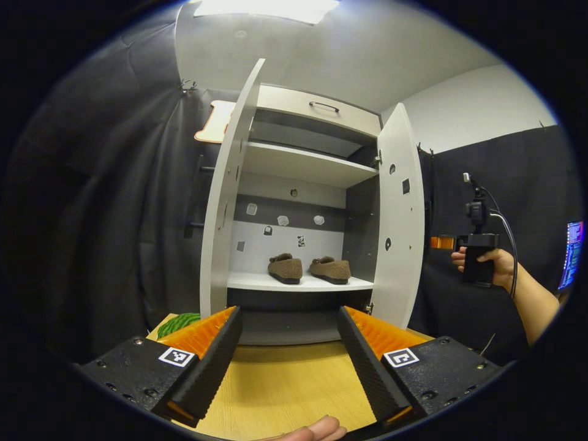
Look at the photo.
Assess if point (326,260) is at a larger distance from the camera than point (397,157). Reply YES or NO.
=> YES
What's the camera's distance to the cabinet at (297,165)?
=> Approx. 66.1 cm
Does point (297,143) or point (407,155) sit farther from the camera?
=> Point (297,143)
